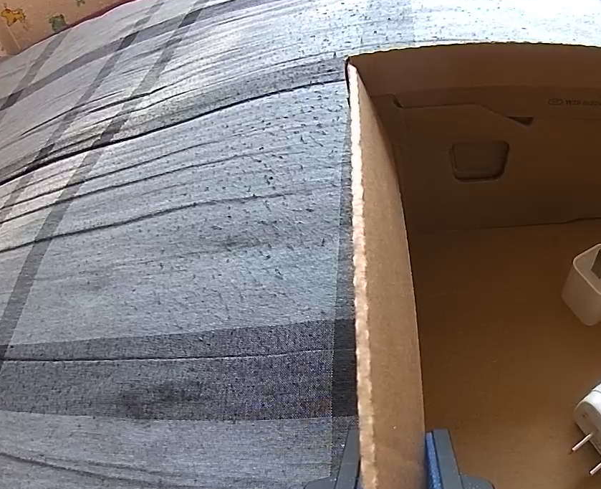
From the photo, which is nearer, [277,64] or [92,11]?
[277,64]

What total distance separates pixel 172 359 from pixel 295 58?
0.331 meters

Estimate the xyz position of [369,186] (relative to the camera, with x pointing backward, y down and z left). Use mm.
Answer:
(-132, -18, -20)

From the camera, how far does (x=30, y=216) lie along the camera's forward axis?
401 millimetres

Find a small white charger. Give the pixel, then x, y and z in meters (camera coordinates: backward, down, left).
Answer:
(598,283), at (-0.167, 0.013, -0.134)

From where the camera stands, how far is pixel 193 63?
510 millimetres

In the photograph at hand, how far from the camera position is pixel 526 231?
22.6 centimetres

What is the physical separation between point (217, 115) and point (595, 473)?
1.311 feet

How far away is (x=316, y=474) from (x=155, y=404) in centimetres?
10.1

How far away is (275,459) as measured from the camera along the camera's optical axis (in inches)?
7.31

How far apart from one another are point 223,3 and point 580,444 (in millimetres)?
718

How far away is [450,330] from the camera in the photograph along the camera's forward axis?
20.1 cm

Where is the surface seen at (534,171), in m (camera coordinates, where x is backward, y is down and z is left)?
(-0.204, -0.042, -0.118)

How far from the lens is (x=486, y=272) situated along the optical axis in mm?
216

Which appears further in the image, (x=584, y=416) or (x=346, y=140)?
(x=346, y=140)

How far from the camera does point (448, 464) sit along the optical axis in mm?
89

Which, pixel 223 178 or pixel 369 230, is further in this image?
pixel 223 178

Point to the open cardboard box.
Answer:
[383,279]

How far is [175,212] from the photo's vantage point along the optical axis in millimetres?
324
